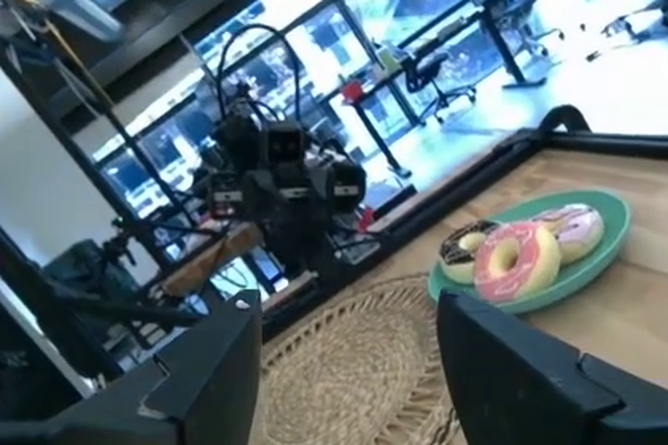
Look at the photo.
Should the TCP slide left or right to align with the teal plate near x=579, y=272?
right
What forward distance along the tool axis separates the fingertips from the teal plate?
about 0.286 m
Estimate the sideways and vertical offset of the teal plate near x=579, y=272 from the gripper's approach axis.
right 0.207 m; down 0.124 m
